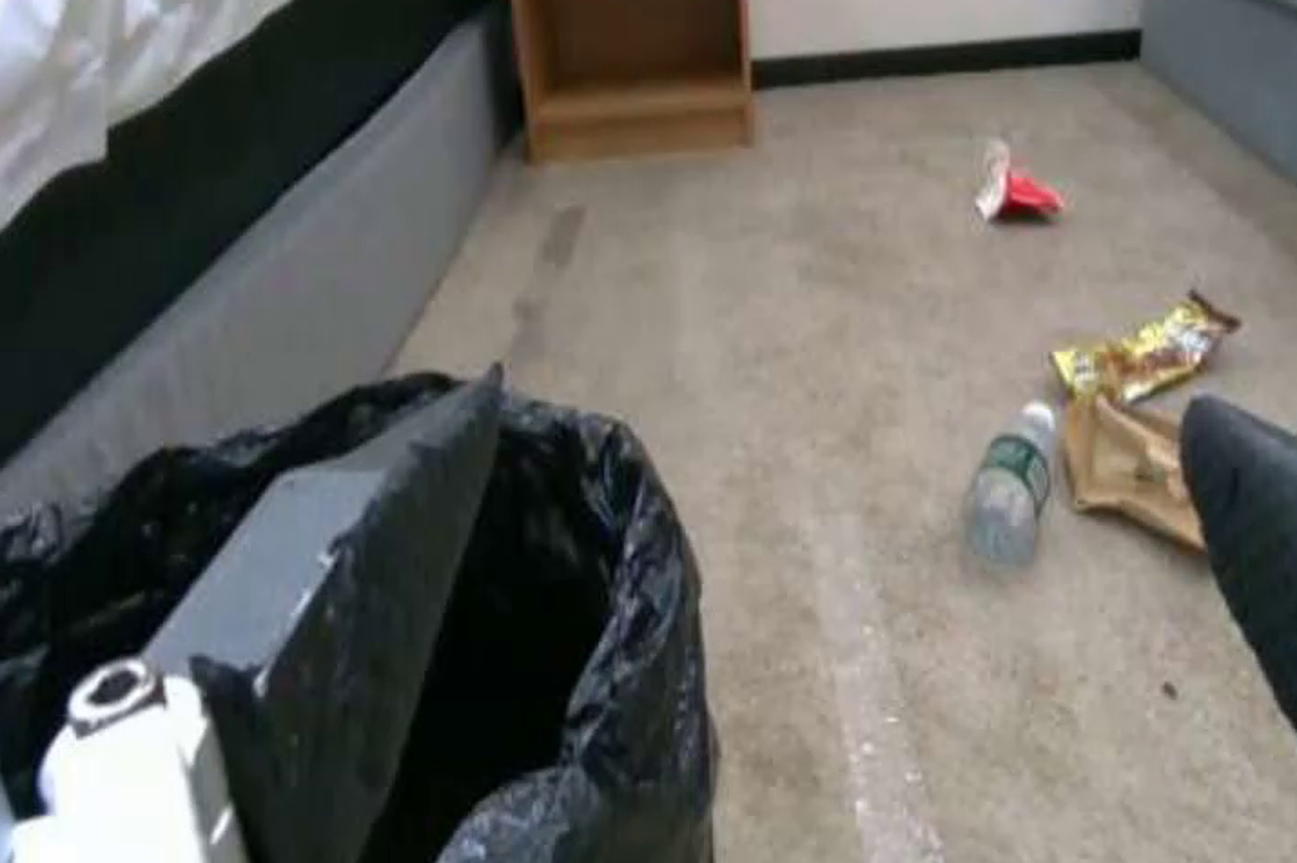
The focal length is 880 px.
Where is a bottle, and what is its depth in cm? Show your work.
Location: (1011, 490)
Edges: (979, 473), (1049, 491)
Size in the image = √((1049 - 979)² + (491 - 473)²) = 72 px
Real size ≈ 6.0 cm
Distance from the camera = focal length × real size / size in the image = 880 × 6.0 / 72 = 73.3 cm
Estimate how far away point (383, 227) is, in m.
1.015
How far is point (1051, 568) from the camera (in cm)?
71.5
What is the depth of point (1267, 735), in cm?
58.0
